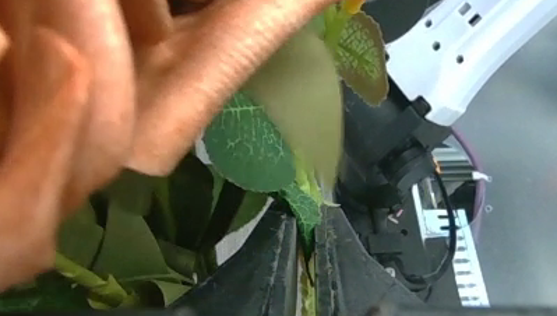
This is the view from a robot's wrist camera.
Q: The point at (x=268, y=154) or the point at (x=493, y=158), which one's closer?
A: The point at (x=268, y=154)
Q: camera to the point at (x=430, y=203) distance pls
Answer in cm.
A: 53.5 cm
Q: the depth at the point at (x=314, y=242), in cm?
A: 11.8 cm
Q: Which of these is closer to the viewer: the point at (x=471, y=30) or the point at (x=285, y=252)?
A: The point at (x=285, y=252)
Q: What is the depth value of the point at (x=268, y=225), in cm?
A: 12.3 cm
